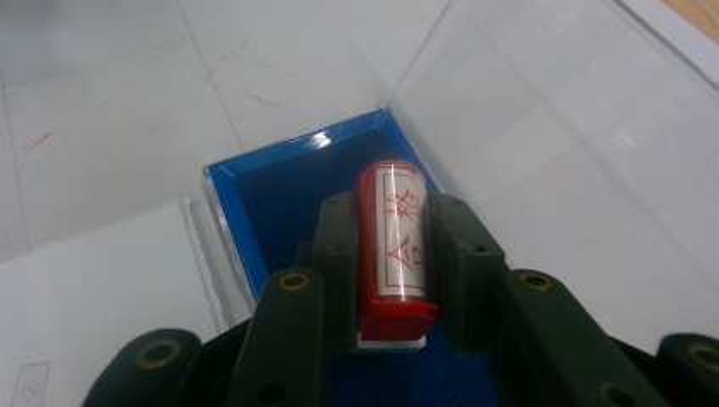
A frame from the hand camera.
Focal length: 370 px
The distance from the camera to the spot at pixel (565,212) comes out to 17 cm.
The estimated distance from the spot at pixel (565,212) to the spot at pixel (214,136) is 17 cm.
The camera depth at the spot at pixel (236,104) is 18 cm.
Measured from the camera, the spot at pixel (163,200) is 16 cm away.
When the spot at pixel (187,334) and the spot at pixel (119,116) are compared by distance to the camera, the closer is the spot at pixel (187,334).
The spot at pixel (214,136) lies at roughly 18 cm from the camera.
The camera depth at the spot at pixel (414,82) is 20 cm.
